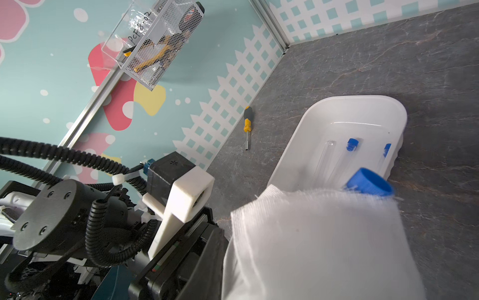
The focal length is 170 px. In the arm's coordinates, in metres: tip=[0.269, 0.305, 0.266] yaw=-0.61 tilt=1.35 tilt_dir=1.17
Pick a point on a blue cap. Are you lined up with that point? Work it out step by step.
Blue cap: at (353, 142)
Spot straight below the gripper: (364, 295)
Gap right in the picture ≈ 0.086 m, ignoring height (the point only appears left of the landing spot because of the viewpoint)
Gap up in the picture ≈ 0.199 m
Picture right, in the arm's axes = (cos(yaw), sin(yaw)) = (cos(-0.61), sin(-0.61)) = (0.820, -0.573)
Picture up, in the arm's axes = (-sin(yaw), cos(yaw)) = (0.573, 0.820)
Move = gap right · picture right + gap up · picture up = 0.086 · (0.820, -0.573) + 0.199 · (0.573, 0.820) = (0.185, 0.114) m
New position = tip + move = (0.269, 0.305) + (0.185, 0.114) = (0.454, 0.419) m
Length of the move = √(0.185² + 0.114²) = 0.217 m
Lined up (within 0.02 m)? 0.217 ≥ 0.02, so no
